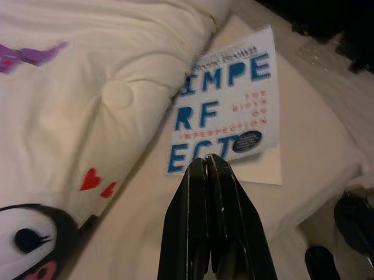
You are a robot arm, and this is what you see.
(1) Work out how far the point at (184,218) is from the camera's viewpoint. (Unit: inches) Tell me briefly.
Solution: From where the picture was taken, the point at (184,218) is about 2.8 in away.
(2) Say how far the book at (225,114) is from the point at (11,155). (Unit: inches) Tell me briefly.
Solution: Between the book at (225,114) and the point at (11,155), the distance is 8.8 in.
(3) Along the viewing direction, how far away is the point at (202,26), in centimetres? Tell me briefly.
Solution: The point at (202,26) is at a depth of 34.4 cm.
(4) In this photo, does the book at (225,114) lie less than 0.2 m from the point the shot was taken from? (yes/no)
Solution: No
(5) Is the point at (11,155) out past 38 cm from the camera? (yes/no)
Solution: No
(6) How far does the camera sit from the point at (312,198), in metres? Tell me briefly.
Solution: Along the camera's viewing axis, the point at (312,198) is 0.302 m out.
